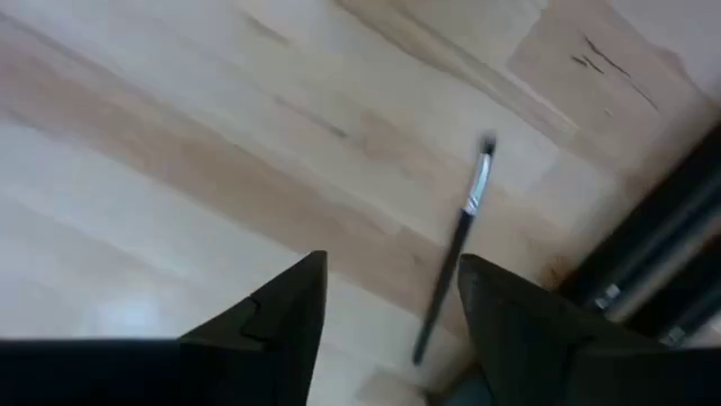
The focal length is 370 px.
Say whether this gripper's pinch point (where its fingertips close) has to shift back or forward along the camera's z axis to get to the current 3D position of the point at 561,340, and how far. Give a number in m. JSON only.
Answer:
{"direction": "back", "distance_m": 0.049}

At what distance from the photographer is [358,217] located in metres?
0.19

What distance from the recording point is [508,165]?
181 millimetres

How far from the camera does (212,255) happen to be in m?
0.19

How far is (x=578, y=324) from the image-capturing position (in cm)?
6.4

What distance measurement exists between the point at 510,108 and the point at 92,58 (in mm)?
185

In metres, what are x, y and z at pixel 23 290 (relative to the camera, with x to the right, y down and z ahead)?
(-0.179, 0.045, 0.194)

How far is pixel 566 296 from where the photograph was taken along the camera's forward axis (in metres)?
0.20

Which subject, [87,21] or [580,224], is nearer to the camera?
[87,21]

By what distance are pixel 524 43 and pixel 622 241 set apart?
116mm

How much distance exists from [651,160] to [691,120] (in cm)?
2.4

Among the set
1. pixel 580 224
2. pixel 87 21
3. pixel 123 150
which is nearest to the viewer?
pixel 87 21

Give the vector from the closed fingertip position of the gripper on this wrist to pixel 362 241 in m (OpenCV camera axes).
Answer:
(-0.010, 0.001, 0.084)

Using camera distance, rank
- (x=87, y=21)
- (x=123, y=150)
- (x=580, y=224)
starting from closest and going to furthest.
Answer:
(x=87, y=21)
(x=123, y=150)
(x=580, y=224)

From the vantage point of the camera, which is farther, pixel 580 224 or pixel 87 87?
pixel 580 224

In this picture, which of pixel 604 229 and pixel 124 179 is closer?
pixel 124 179

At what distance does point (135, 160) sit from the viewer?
0.17m

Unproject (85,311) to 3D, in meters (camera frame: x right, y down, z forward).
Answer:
(-0.152, 0.059, 0.201)

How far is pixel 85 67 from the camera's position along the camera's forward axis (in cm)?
15.6

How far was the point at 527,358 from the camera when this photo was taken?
7.0 centimetres

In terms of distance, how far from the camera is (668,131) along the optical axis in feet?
0.59

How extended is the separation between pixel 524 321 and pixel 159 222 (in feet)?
0.57

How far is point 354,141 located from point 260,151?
44 mm

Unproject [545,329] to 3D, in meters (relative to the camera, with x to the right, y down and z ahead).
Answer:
(0.032, 0.022, 0.064)

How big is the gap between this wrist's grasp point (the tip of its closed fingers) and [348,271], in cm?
9.4

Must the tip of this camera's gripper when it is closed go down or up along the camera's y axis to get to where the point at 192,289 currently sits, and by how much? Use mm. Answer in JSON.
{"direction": "down", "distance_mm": 27}

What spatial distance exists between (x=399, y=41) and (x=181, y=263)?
15.4 centimetres
